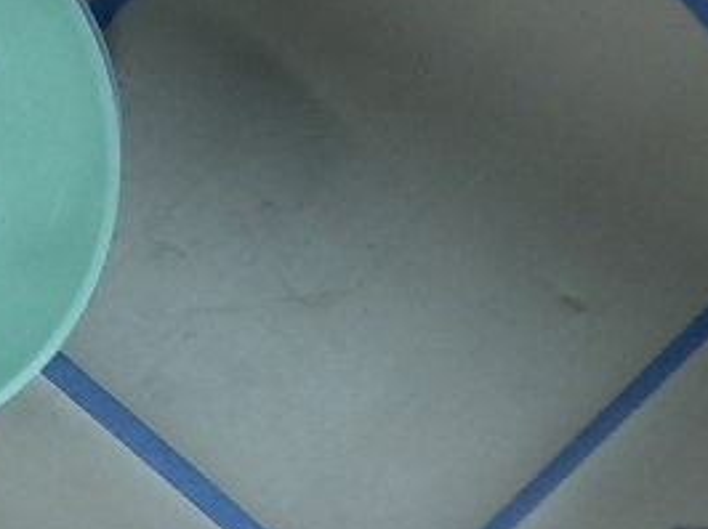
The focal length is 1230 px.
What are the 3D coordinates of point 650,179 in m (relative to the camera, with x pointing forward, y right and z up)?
(0.448, 0.102, 0.031)

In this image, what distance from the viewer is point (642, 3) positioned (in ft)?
1.40

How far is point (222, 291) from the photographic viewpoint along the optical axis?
41.8cm

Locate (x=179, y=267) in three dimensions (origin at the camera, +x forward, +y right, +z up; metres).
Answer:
(0.411, -0.058, -0.001)

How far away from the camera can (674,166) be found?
450 millimetres

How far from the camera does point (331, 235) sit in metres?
0.42

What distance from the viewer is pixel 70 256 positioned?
33.7 cm

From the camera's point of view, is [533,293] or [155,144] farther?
[533,293]

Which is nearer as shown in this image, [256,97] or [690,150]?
[256,97]

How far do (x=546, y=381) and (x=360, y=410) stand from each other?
0.07 m

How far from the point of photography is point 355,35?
40.3 cm

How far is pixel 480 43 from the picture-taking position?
0.42m

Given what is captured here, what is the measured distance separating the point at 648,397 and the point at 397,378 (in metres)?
0.10

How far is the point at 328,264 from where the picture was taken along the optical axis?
425 mm

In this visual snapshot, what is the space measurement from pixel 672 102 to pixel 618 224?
0.05m

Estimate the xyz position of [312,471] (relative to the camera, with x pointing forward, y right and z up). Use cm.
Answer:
(44.8, -1.5, -7.2)

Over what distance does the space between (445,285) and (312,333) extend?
49 millimetres

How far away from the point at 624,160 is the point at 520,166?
0.04 metres

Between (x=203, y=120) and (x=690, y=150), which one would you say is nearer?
(x=203, y=120)

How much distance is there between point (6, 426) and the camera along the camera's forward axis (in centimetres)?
41.1

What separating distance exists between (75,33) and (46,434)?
15.7cm
